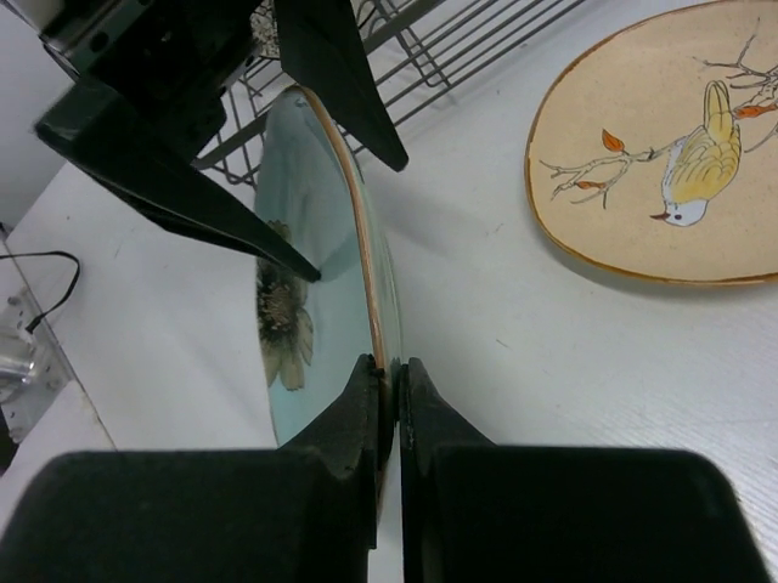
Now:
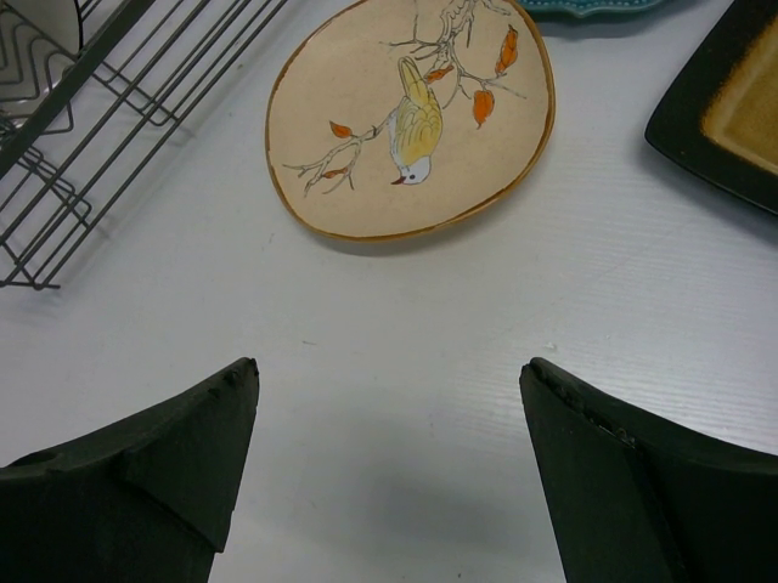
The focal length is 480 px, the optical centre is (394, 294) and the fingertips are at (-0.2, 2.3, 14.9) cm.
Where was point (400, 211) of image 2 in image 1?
[650, 250]
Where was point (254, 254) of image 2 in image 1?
[478, 237]
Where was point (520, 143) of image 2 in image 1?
out of view
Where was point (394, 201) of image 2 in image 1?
[647, 236]
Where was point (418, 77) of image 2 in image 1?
[726, 108]
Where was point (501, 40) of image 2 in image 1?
out of view
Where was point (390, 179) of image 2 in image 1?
[651, 211]
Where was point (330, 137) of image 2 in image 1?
[597, 146]
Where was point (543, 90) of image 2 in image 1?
out of view
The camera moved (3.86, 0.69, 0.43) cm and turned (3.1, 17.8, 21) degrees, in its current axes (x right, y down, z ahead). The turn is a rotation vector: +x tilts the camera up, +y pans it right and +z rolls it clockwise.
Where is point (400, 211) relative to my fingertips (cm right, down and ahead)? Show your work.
Match in image 1: (650, 250)
Lens distortion: small
With the camera's turn undone = (650, 250) rotated by (-3.1, -17.8, -21) degrees = (459, 225)
Shift in x = 459 - 400 = 59 px
Pixels from centre = 459 - 394 = 65 px
Depth = (focal length * move right - pixels from centre * move ahead) / shift = (480 * 3.86 - 65 * 0.43) / 59 = (1852.8 - 27.95) / 59 = 1824.85 / 59 = 30.9 cm
Right of the camera = (x - centre x) * depth / focal length = (400 - 394) * 30.9 / 480 = 0.4 cm
Down from the camera = (y - centre y) * depth / focal length = (211 - 294) * 30.9 / 480 = -5.3 cm
Offset = (right, down, depth) - fingertips = (0.4, -5.3, 30.9) - (-0.2, 2.3, 14.9) = (0.6, -7.6, 16.0) cm
Would closing now pinch that exact spot? no
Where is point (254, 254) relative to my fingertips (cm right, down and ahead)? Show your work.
Match in image 1: (478, 237)
Lens distortion: small
With the camera's turn undone = (478, 237) rotated by (-3.1, -17.8, -21) degrees = (310, 264)
Shift in x = 310 - 254 = 56 px
Pixels from centre = 310 - 394 = -84 px
Depth = (focal length * move right - pixels from centre * move ahead) / shift = (480 * 3.86 - (-84) * 0.43) / 56 = (1852.8 - (-36.12)) / 56 = 1888.92 / 56 = 33.7 cm
Right of the camera = (x - centre x) * depth / focal length = (254 - 394) * 33.7 / 480 = -9.8 cm
Down from the camera = (y - centre y) * depth / focal length = (254 - 294) * 33.7 / 480 = -2.8 cm
Offset = (right, down, depth) - fingertips = (-9.8, -2.8, 33.7) - (-0.2, 2.3, 14.9) = (-9.6, -5.1, 18.8) cm
Would closing now pinch that exact spot? no
